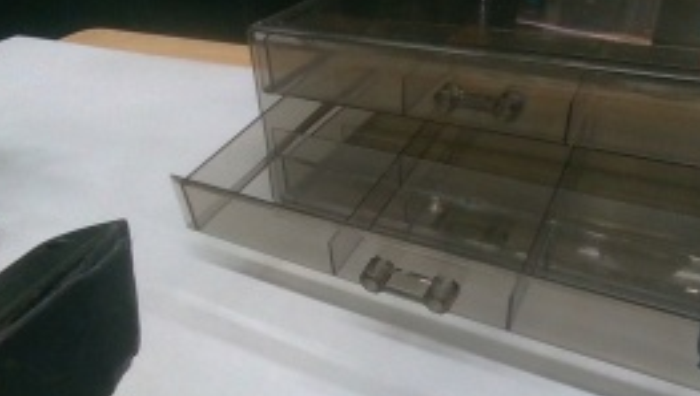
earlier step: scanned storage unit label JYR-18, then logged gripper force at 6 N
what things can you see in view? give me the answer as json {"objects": ["smoky transparent drawer unit", "open drawer with dividers", "two clear drawer handles", "white surface", "dark gripper finger"]}
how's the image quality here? dim, soft and a bit grainy
Checking: how far is the spot at (443,301) from my camera right now? No need to be exact. Estimated at 20 centimetres.
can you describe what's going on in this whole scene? a smoky transparent drawer unit sits on a white surface, with its lower drawer pulled open and the one above it closed. the open drawer has dividers inside, and a dark gripper finger pokes in from the lower left.
Checking: how far is the spot at (432,131) from my camera right now? No need to be exact. Somewhere near 26 centimetres.
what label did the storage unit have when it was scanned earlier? JYR-18
